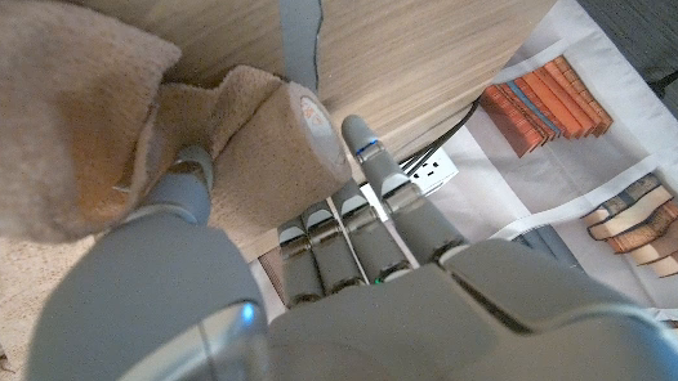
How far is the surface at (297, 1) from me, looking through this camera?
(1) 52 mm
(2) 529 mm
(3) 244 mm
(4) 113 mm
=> (4) 113 mm
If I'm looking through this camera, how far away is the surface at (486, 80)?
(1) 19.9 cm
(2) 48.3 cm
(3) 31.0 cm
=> (3) 31.0 cm
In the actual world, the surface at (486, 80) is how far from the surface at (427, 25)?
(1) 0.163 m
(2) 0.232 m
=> (1) 0.163 m
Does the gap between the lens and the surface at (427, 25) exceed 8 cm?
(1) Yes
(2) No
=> (1) Yes
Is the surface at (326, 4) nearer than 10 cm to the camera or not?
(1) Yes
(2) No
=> (2) No
